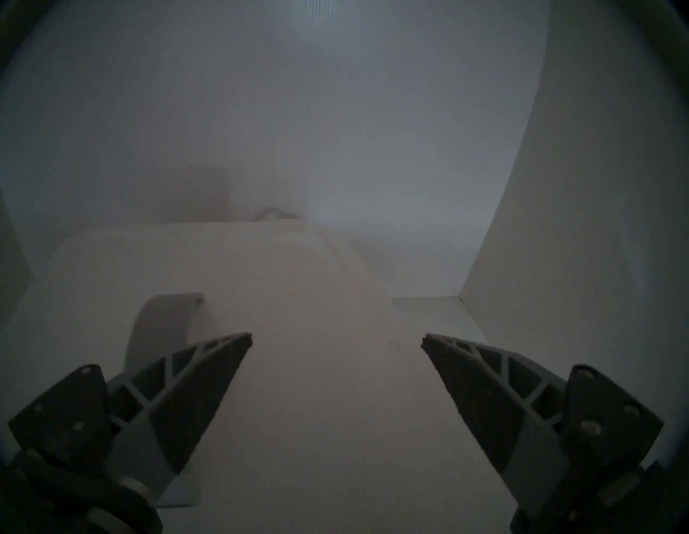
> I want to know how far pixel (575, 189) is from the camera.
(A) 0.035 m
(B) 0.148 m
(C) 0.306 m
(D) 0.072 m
(C)
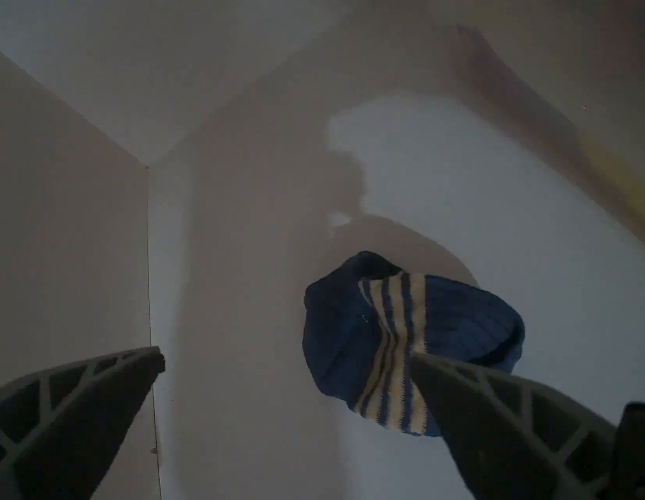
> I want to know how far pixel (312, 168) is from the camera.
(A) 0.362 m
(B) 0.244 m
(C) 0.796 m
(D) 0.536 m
(A)
